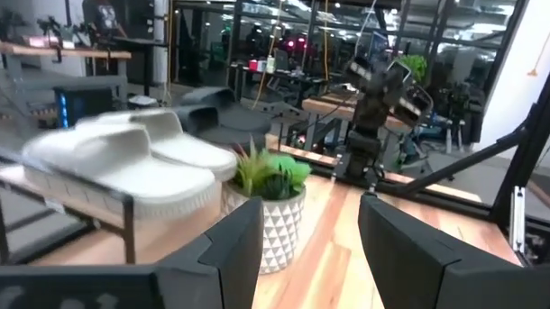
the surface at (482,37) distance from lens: 365.9 centimeters
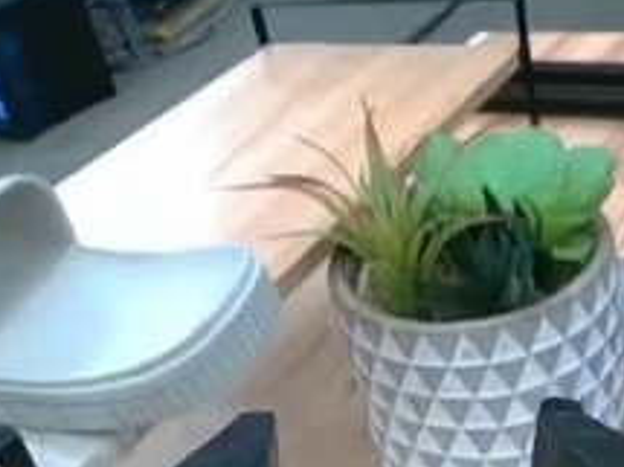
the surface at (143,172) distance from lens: 54.5 centimeters
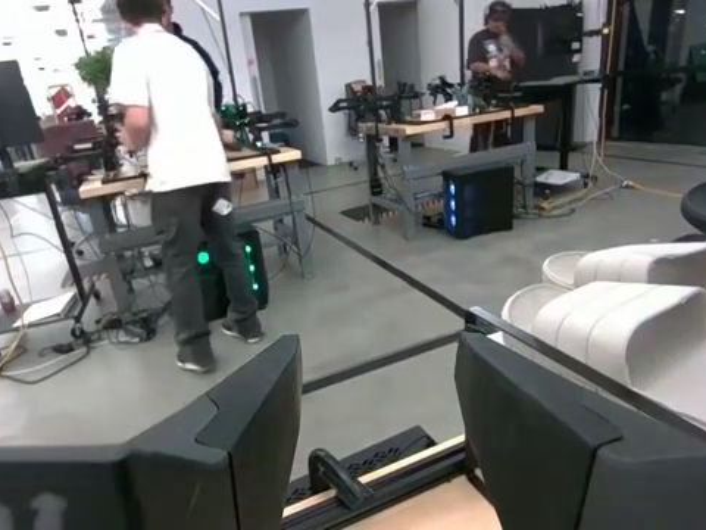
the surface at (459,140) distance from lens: 389.9 centimeters
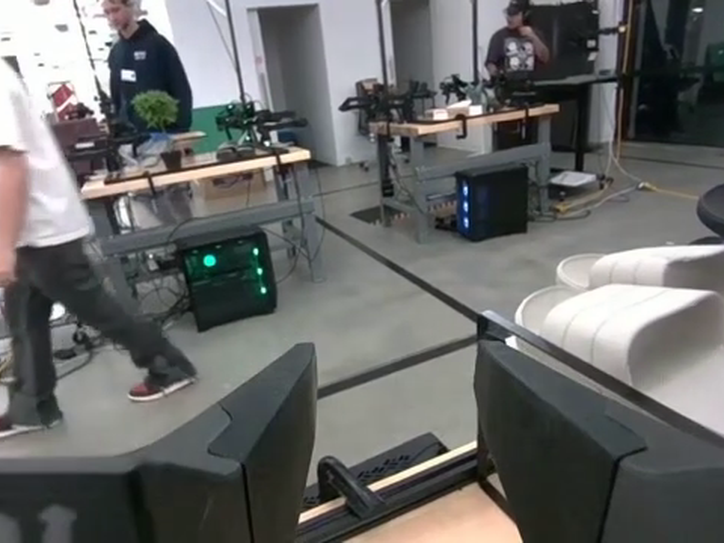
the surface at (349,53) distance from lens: 549.9 centimeters
